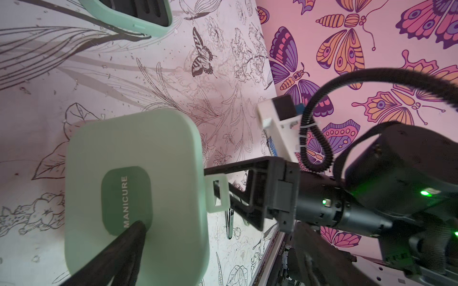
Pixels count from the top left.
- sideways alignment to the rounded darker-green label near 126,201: 5.9 cm left.
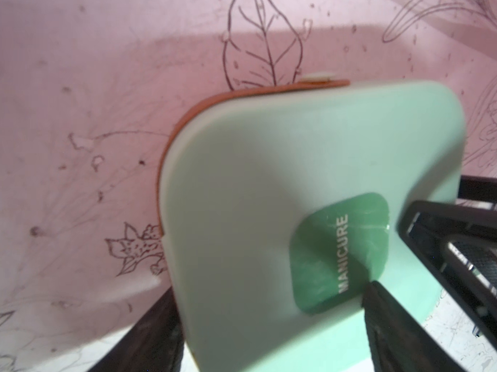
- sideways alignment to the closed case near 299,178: 0.6 cm right.
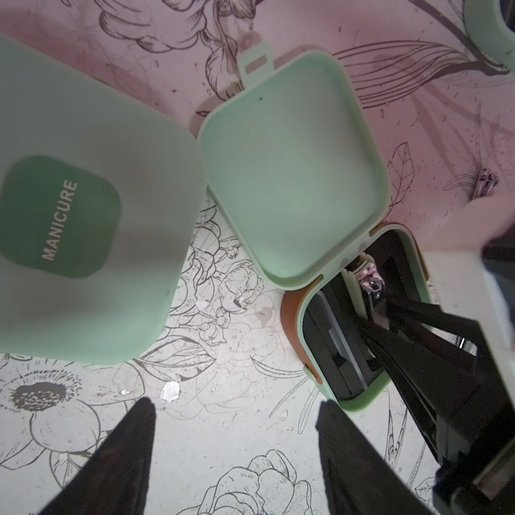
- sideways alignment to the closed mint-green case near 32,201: 7.8 cm left.
